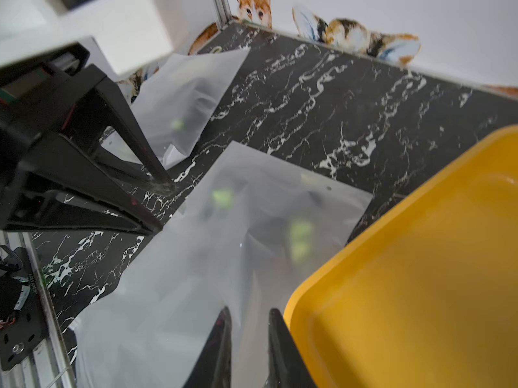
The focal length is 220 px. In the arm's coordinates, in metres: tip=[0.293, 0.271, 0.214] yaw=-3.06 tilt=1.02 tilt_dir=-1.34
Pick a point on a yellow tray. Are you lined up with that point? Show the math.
Yellow tray: at (437, 303)
Where the gripper would land, going straight down: (290, 331)
Offset right in the picture ≈ 0.160 m
Offset up in the picture ≈ 0.025 m
Picture right, in the arm's axes = (cos(yaw), sin(yaw)) = (cos(-3.06), sin(-3.06)) = (-0.997, -0.082)
Picture up, in the arm's axes = (-sin(yaw), cos(yaw)) = (0.082, -0.997)
Move = offset right × picture right + offset up × picture up = 0.160 × (-0.997, -0.082) + 0.025 × (0.082, -0.997) = (-0.157, -0.038) m
Target = tip + move = (0.293, 0.271) + (-0.157, -0.038) = (0.136, 0.233) m
Distance to move = √((-0.157)² + (-0.038)²) = 0.162 m
Lined up (within 0.02 m)? 0.162 ≥ 0.02, so no
